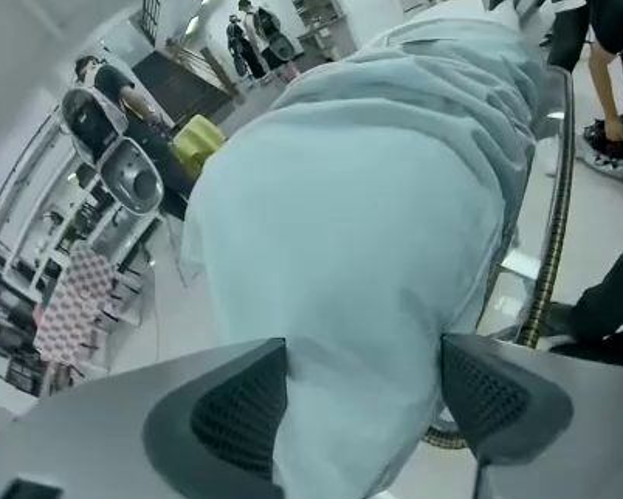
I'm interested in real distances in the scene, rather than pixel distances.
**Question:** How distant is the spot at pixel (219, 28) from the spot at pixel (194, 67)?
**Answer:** 1.22 metres

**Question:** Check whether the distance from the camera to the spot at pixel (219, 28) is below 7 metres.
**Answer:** Yes

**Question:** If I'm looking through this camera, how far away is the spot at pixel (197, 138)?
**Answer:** 1.72 metres

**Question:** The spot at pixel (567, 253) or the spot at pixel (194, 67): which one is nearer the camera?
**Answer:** The spot at pixel (567, 253)

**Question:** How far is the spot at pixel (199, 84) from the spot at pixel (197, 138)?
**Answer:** 4.80 metres

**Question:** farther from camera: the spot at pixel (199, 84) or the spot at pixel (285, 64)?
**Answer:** The spot at pixel (199, 84)

